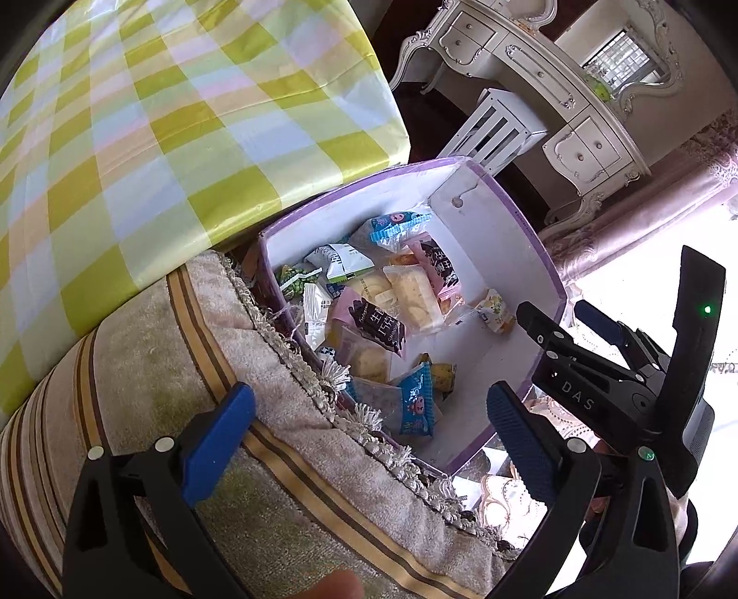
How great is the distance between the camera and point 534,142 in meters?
0.88

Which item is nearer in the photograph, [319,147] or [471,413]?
[319,147]

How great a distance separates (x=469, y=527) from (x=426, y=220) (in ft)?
0.99

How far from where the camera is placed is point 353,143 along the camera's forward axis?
21.9 centimetres

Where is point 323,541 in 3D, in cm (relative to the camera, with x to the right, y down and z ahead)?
(-1.5, 7.7, 6.8)

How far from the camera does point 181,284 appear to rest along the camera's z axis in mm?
140

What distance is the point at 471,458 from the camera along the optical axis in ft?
0.66

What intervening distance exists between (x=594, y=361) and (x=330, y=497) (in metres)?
0.15

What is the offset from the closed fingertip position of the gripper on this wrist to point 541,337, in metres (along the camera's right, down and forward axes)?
(0.109, -0.015, 0.026)

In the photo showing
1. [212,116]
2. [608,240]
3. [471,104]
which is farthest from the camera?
[471,104]

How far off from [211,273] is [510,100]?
4.048ft

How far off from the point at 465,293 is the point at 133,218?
0.40 metres

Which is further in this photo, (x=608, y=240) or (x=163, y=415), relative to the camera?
(x=608, y=240)

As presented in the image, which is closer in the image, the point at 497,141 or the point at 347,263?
the point at 347,263

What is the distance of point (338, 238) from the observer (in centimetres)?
32.9

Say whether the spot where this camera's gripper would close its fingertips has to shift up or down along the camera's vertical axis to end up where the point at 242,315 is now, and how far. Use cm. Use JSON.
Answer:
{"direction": "up", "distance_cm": 3.0}

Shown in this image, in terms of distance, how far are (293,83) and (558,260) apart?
3.895 ft

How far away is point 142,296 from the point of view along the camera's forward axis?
0.12 metres

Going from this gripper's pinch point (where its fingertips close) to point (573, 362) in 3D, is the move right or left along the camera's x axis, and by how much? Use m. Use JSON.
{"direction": "right", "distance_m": 0.107}

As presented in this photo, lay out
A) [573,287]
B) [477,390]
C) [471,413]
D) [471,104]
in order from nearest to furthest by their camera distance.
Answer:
[471,413]
[477,390]
[573,287]
[471,104]

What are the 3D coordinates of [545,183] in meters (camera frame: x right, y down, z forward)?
(1.050, -0.734, 1.345)

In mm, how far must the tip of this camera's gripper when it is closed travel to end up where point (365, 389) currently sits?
130

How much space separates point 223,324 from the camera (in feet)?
0.43

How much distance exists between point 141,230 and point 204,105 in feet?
0.46

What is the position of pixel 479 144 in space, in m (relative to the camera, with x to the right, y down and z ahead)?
(0.448, -0.665, 0.971)

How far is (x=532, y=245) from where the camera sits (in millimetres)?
336

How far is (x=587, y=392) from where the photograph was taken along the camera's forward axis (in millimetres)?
103
